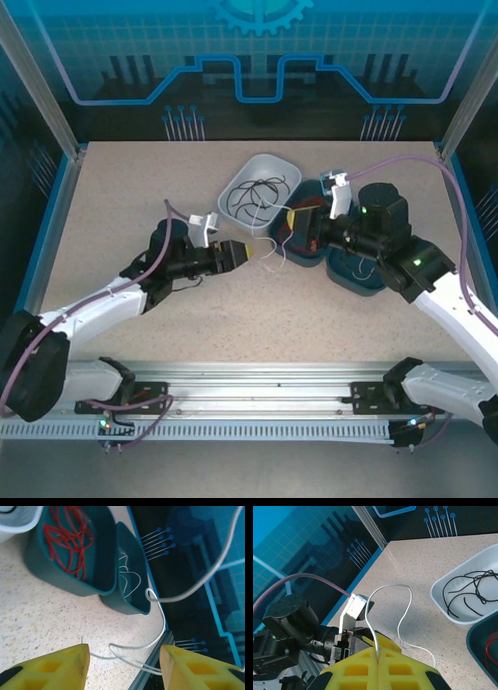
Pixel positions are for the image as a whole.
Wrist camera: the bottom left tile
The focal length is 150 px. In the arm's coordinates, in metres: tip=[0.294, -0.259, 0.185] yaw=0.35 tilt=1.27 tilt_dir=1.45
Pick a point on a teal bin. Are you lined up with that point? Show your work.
Teal bin: pixel (57, 573)
Going straight down, the gripper lands at: (6, 667)
Gap right in the picture ≈ -0.004 m
Gap up in the picture ≈ 0.113 m
Picture right, in the arm's axes = (cos(yaw), sin(yaw)) = (cos(0.35), sin(0.35)) = (0.939, 0.343)
Picture up, in the arm's axes = (-sin(yaw), cos(yaw)) = (-0.343, 0.939)
Move = gap right * picture right + gap up * picture up = -0.004 * (0.939, 0.343) + 0.113 * (-0.343, 0.939) = (-0.043, 0.105) m
Target = tip + move = (0.294, -0.259) + (-0.043, 0.105) = (0.251, -0.154) m
Length of the move = sqrt((-0.043)^2 + 0.105^2) = 0.113 m
Lined up (within 0.02 m)? 0.113 >= 0.02, so no
